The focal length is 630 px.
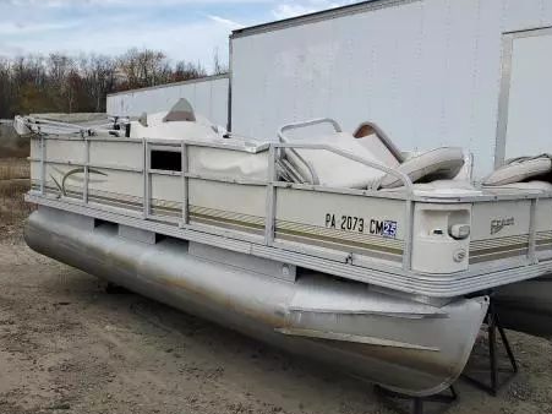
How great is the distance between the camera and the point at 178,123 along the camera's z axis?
5.88m

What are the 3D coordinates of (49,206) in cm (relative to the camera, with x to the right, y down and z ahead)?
(-239, -1, 682)

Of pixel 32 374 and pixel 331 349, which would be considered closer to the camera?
pixel 331 349

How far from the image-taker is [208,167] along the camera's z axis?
15.7 feet

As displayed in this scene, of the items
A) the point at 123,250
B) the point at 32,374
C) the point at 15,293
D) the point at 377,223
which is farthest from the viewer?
the point at 15,293

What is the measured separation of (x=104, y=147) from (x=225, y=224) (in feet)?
6.40

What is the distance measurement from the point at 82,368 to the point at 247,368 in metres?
1.21

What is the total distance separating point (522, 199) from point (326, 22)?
5.11 metres

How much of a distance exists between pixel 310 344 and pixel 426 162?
4.32 ft

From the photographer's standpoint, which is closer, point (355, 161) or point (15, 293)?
point (355, 161)

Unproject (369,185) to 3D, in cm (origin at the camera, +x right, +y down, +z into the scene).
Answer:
(57, -13, 388)

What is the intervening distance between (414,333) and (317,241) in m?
0.85

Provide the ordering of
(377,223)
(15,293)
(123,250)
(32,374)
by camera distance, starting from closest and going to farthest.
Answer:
1. (377,223)
2. (32,374)
3. (123,250)
4. (15,293)

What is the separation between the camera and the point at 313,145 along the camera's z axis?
3.98 m

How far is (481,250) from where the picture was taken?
11.6ft

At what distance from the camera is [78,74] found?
224ft

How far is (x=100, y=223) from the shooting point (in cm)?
618

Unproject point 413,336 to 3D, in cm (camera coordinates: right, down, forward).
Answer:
(73, 69, 334)

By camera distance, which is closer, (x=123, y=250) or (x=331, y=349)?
(x=331, y=349)

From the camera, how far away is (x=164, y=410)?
3.99 metres

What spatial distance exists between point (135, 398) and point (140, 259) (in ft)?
4.77

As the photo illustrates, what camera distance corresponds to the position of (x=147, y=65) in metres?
61.5

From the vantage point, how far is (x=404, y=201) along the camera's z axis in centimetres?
336
